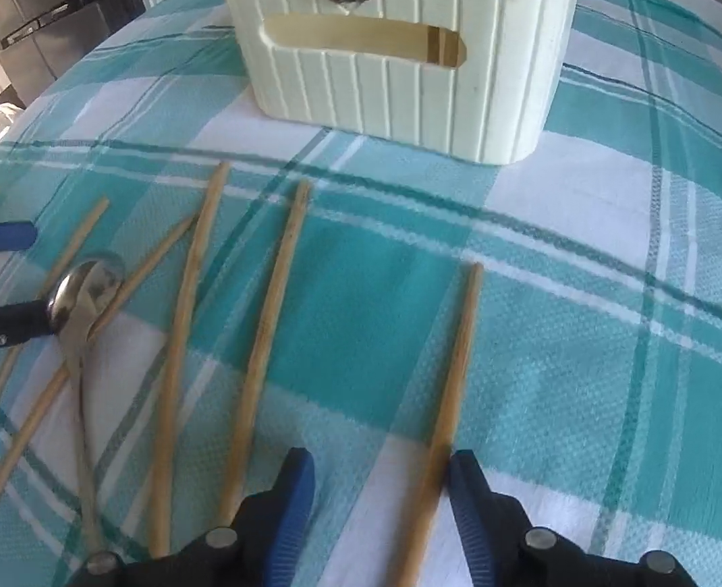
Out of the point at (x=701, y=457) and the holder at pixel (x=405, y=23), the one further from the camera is the holder at pixel (x=405, y=23).
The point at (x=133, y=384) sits 142mm from the camera.
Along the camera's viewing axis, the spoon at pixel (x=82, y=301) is 161mm out.
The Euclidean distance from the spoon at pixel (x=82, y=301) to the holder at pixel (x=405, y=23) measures 181mm.
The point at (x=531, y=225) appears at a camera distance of 161mm.
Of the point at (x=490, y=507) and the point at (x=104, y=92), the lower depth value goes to the point at (x=490, y=507).
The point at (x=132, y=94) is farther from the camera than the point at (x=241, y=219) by 97mm.
